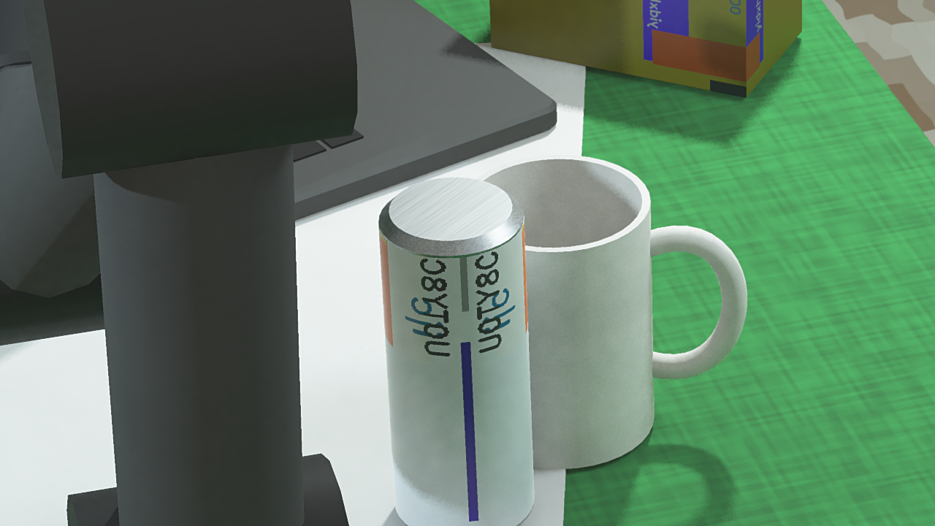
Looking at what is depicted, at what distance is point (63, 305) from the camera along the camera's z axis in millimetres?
1371

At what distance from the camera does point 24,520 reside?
1.550 meters

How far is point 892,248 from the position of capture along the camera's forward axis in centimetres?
169.9

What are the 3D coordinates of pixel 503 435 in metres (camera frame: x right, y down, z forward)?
(0.013, 0.064, 1.501)

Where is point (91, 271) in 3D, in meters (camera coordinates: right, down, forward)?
(-0.124, 0.003, 1.342)

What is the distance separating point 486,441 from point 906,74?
6.038 ft

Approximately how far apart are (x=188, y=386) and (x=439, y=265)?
10.16 inches

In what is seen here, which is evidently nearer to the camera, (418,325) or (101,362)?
(418,325)

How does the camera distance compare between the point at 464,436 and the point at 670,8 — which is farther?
the point at 670,8

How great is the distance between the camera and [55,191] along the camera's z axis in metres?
1.247

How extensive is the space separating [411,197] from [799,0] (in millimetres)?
413

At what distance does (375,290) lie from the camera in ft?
5.517

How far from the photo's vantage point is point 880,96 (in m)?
1.808

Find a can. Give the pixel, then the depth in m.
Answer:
[457,353], 1.475 m

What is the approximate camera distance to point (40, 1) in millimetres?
1121

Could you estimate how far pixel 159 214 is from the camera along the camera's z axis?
1166mm

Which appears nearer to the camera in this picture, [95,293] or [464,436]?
[95,293]

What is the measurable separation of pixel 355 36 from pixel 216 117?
2.357 feet
